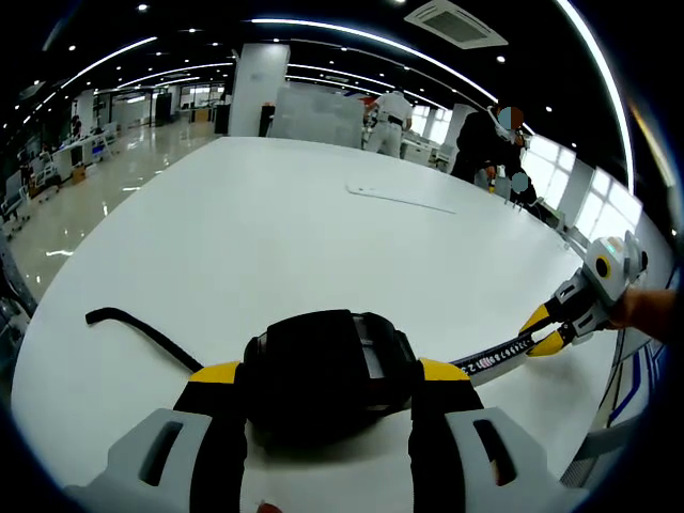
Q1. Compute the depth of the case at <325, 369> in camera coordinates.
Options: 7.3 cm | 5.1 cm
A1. 7.3 cm

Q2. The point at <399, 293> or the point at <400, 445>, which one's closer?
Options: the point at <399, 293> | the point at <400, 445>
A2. the point at <400, 445>

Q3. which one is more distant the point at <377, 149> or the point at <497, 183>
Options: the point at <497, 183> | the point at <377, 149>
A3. the point at <377, 149>

